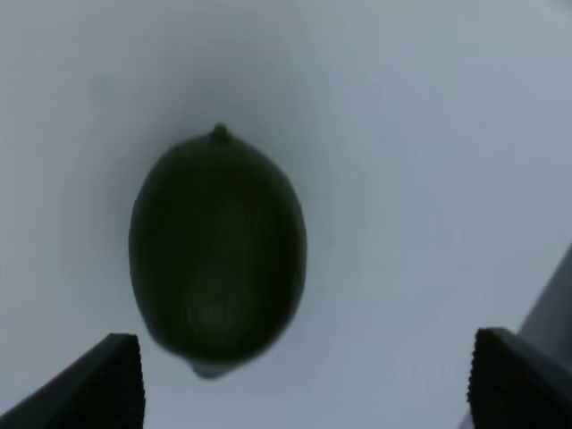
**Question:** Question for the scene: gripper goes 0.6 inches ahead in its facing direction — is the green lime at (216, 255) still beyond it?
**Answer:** Yes

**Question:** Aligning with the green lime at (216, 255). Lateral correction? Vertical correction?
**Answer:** Left 1.0 inches and up 0.2 inches

